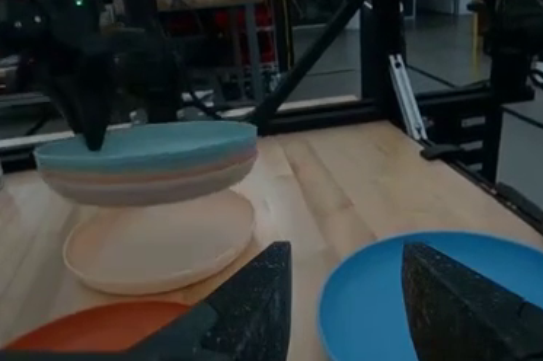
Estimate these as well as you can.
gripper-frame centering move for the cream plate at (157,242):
left: 16.8 cm / down: 16.4 cm
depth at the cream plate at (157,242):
48.1 cm
